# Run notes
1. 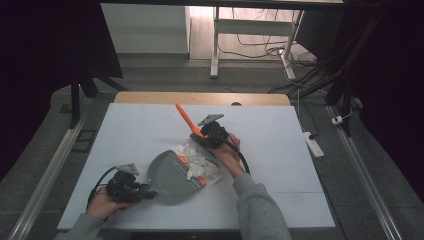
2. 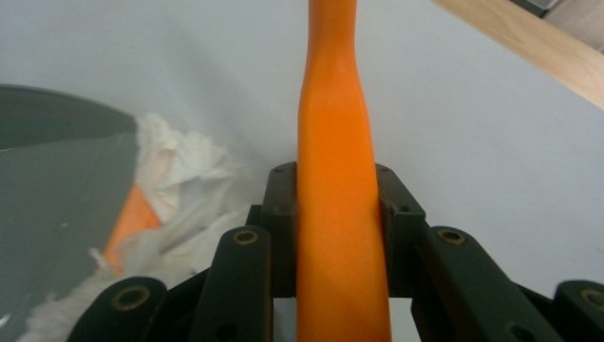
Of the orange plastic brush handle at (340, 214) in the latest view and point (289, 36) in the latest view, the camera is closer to the orange plastic brush handle at (340, 214) in the latest view.
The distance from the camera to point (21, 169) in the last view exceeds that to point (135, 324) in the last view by 10.8 centimetres.
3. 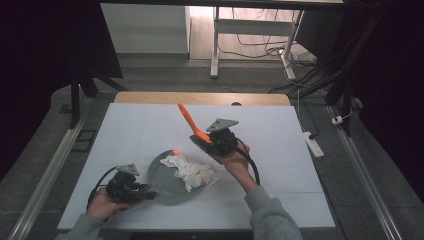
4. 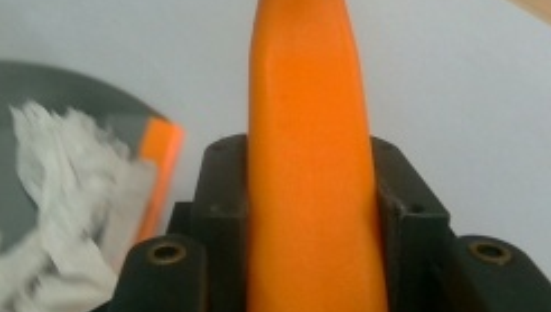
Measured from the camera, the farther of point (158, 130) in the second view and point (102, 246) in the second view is point (158, 130) in the second view.
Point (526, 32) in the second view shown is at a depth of 27.2 centimetres.
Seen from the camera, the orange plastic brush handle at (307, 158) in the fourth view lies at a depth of 8.8 centimetres.
